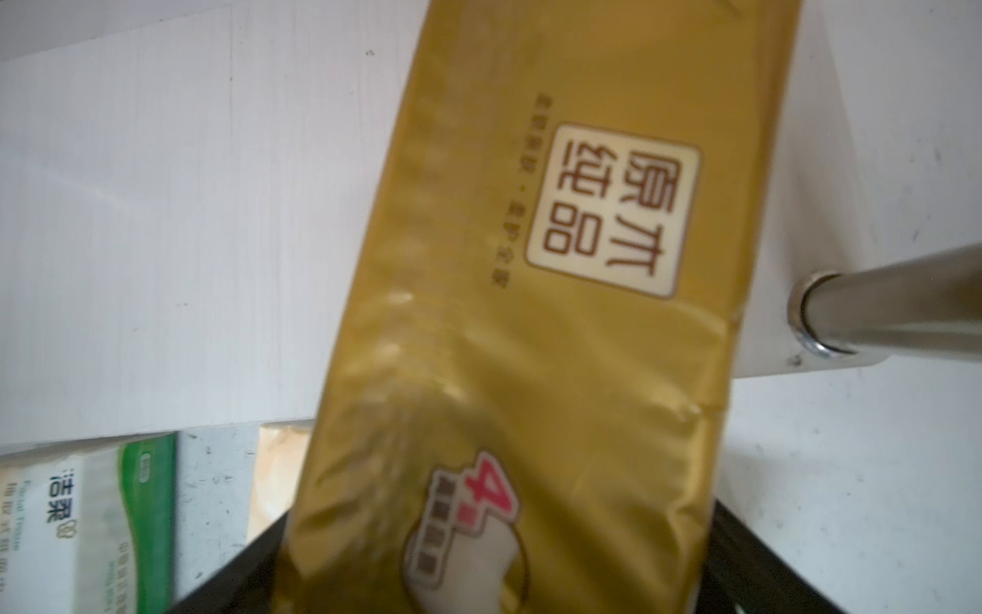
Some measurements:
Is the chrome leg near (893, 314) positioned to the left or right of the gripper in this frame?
right
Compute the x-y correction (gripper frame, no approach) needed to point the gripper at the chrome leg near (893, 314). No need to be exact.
right by 0.11 meters / up by 0.04 meters
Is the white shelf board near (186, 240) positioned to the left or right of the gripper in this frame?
left
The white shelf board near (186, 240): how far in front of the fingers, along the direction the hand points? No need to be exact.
approx. 0.10 meters
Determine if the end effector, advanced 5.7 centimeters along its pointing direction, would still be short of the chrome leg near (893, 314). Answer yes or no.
no
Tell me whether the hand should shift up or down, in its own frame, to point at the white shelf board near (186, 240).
up
